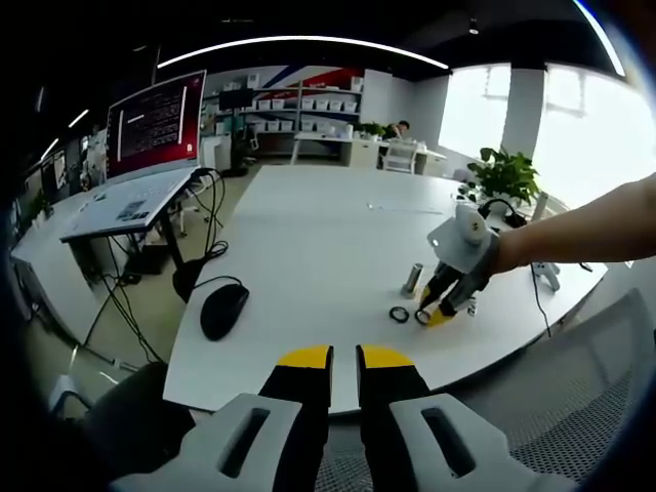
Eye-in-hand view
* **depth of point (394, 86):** 4.65 m
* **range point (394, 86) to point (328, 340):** 6.54 m
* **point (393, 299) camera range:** 0.39 m
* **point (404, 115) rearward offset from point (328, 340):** 4.80 m
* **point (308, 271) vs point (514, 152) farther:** Point (514, 152)
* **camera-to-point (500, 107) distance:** 2.29 m
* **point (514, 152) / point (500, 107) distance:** 0.89 m
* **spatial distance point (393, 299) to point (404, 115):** 6.35 m
